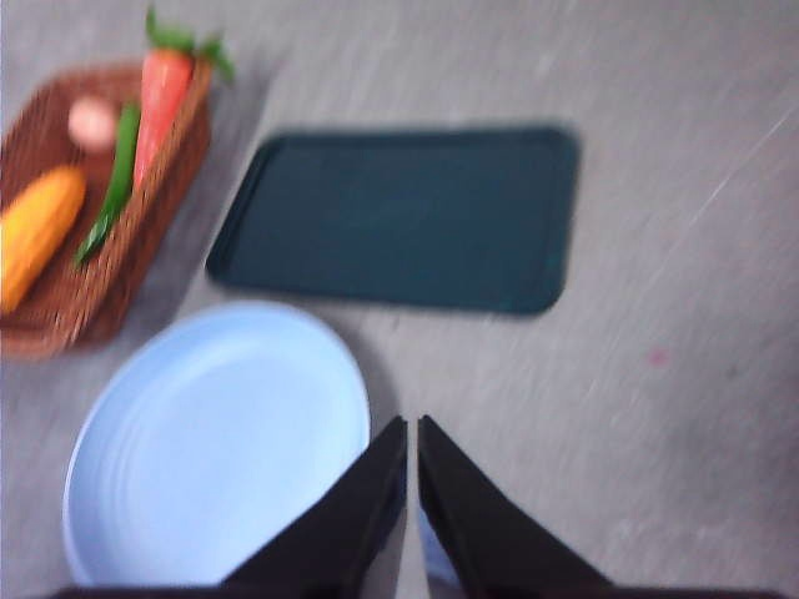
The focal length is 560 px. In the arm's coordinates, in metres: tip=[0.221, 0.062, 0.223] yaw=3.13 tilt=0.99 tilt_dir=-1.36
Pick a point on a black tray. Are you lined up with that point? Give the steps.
Black tray: pixel (400, 219)
Where the gripper would land if lowered vertically: (532, 568)
Offset right in the image: about -0.069 m
Offset up in the image: about 0.233 m
Image right, in the arm's axes = (cos(yaw), sin(yaw)) = (cos(3.13), sin(3.13)) = (-1.000, 0.012)
Image up, in the arm's axes = (-sin(yaw), cos(yaw)) = (-0.012, -1.000)
Move = offset right * image right + offset up * image up = -0.069 * (-1.000, 0.012) + 0.233 * (-0.012, -1.000) = (0.066, -0.234) m
New position = tip + move = (0.221, 0.062) + (0.066, -0.234) = (0.287, -0.172) m
Length of the move = sqrt(0.066^2 + (-0.234)^2) = 0.243 m
Lined up (within 0.02 m)? 0.243 >= 0.02, so no
